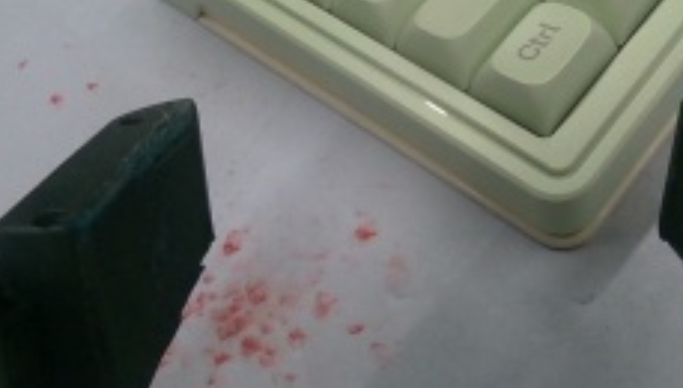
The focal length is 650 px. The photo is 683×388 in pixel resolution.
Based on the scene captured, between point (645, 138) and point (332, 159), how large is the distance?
6.9 cm

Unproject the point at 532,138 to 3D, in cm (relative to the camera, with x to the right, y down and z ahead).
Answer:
(3.4, -1.0, 11.2)

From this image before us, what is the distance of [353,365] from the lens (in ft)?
0.425

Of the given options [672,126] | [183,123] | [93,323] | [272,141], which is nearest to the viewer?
[93,323]

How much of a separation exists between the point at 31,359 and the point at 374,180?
8.4 centimetres

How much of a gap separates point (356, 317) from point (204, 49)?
0.305ft

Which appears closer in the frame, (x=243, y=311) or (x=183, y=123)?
(x=183, y=123)

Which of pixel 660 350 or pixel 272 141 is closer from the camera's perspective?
pixel 660 350

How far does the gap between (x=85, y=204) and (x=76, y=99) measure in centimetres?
12.8

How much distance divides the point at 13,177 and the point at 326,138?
93 mm

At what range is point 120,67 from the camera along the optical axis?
193mm

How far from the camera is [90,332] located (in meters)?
0.077

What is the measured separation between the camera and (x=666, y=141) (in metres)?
0.125

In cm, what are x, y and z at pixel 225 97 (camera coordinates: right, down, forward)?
(-3.0, -2.6, 17.4)

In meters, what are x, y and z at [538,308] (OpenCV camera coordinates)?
(0.038, 0.022, 0.121)

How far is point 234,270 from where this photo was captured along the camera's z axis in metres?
0.149

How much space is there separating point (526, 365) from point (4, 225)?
87 millimetres

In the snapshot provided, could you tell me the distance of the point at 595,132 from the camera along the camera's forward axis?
0.359ft

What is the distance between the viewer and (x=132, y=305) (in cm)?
8.4

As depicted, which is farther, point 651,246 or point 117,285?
point 651,246

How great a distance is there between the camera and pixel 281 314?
0.140 meters

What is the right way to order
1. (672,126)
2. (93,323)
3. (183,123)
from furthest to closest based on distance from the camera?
(672,126)
(183,123)
(93,323)

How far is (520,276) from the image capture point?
4.92 inches
